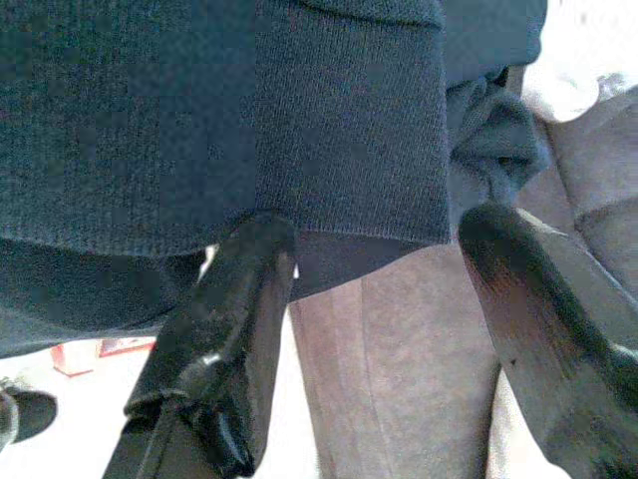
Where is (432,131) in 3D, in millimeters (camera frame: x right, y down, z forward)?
(29, -27, 107)

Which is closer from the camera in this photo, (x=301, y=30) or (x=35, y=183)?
(x=35, y=183)

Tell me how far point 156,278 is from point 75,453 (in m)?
0.711

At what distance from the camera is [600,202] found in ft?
2.040

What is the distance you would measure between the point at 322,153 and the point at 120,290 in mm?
64

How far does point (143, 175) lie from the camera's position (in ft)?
0.249

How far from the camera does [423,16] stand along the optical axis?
103mm

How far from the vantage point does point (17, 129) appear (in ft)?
0.223

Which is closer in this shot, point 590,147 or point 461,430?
point 461,430

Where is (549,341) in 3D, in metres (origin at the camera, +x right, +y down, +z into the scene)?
(0.037, 0.018, 0.066)

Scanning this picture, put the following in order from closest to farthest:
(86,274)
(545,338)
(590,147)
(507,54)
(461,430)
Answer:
(545,338), (86,274), (507,54), (461,430), (590,147)

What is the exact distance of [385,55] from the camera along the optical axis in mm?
104

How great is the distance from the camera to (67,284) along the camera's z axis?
9.7cm

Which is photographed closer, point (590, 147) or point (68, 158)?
point (68, 158)

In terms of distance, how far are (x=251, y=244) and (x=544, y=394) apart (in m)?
0.058

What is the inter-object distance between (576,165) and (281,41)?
696 millimetres

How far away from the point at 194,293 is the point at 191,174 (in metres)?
0.029

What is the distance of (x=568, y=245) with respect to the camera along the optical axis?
73 millimetres

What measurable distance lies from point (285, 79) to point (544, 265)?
0.073 metres

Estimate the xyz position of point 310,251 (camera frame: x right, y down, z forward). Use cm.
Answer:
(-0.3, 0.5, 12.4)

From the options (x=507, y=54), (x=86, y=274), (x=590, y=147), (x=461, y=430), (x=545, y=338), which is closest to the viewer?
(x=545, y=338)

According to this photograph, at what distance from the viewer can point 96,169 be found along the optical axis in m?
0.073

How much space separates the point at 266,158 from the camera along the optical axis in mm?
102
